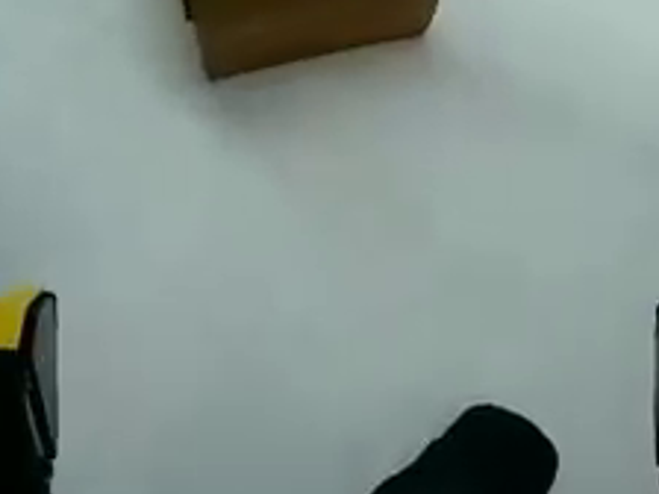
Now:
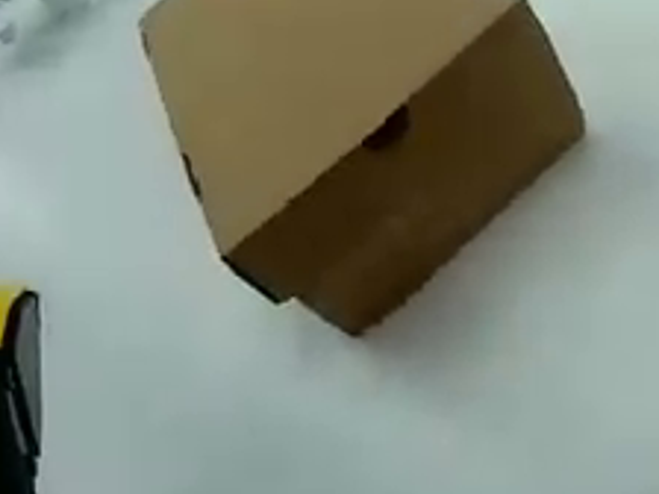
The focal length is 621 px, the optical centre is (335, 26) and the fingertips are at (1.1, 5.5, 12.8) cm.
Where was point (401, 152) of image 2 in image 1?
out of view
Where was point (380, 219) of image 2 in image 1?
[290, 3]
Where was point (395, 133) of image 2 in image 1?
out of view
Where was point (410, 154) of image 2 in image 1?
out of view
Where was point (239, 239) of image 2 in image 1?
out of view
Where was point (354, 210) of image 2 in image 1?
out of view
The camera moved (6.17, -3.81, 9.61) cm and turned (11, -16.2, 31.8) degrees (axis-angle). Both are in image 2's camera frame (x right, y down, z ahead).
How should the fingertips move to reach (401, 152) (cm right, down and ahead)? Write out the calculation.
Match in image 1: out of view, so can't triangulate
Estimated depth ≈ 23.8 cm
Right of the camera = (x - centre x) · depth / focal length = (401 - 335) · 23.8 / 621 = 2.5 cm
Down from the camera = (y - centre y) · depth / focal length = (152 - 26) · 23.8 / 621 = 4.8 cm
Offset = (right, down, depth) - fingertips = (2.5, 4.8, 23.8) - (1.1, 5.5, 12.8) = (1.4, -0.7, 11.0) cm
Would the fingertips close on that exact spot? no
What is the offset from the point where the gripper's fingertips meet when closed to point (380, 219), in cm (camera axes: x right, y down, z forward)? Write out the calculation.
Match in image 1: (290, 3)
Lens distortion: small
Without the rotation = (290, 3) rotated by (-11, 16.2, -31.8) degrees = (487, 97)
Shift in y = 97 - 219 = -122 px
Pixels from centre = 97 - 26 = 71 px
Depth = (focal length · move down - pixels from centre · move ahead) / shift = (621 · (-3.81) - 71 · 9.61) / (-122) = (-2366.01 - 682.31) / (-122) = -3048.32 / (-122) = 25.0 cm
Right of the camera ≈ 1.9 cm
Down from the camera ≈ 8.0 cm
Offset = (right, down, depth) - fingertips = (1.9, 8.0, 25.0) - (1.1, 5.5, 12.8) = (0.8, 2.5, 12.2) cm
Would the fingertips close on that exact spot? no
